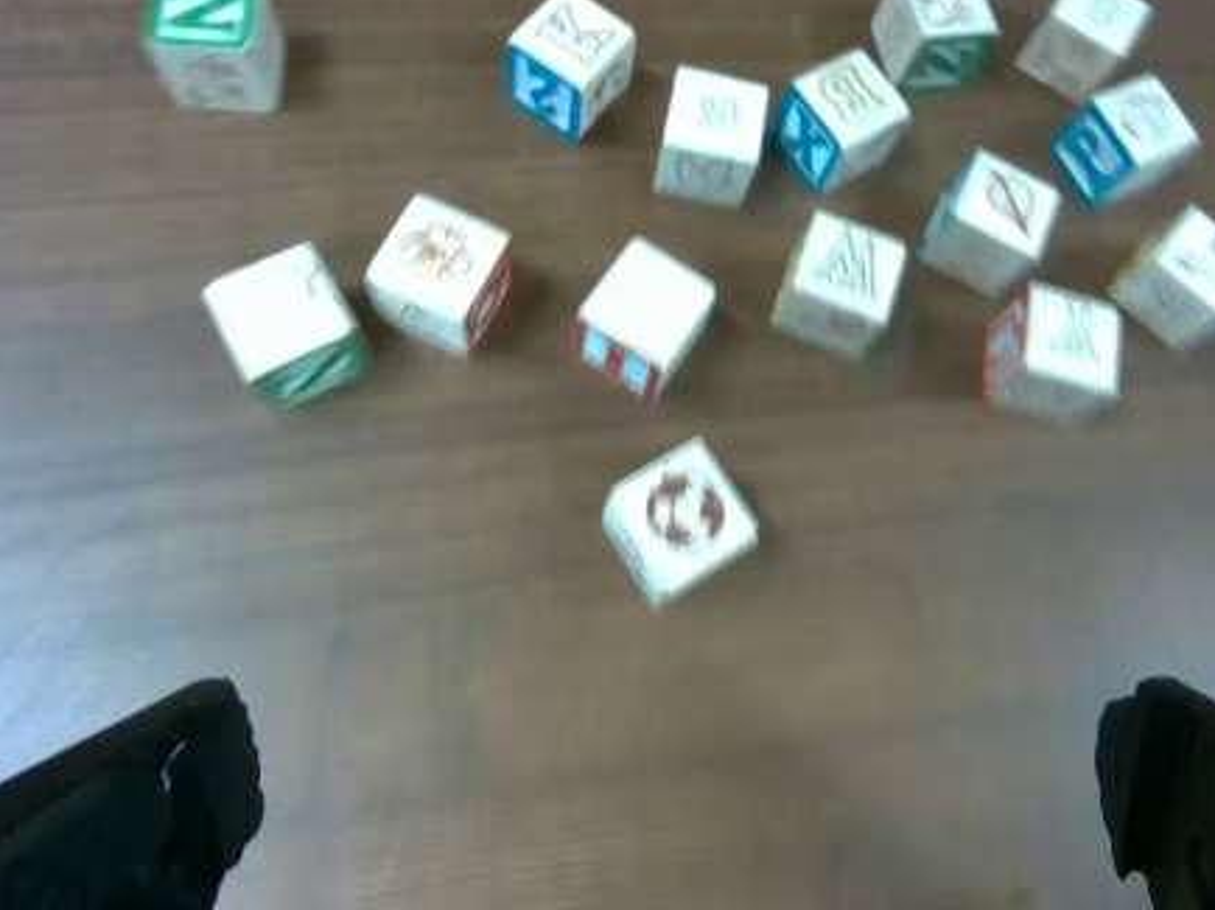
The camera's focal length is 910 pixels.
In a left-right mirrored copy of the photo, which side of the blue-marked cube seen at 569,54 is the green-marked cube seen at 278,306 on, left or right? right
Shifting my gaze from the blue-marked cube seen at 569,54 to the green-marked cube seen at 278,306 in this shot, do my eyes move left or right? left
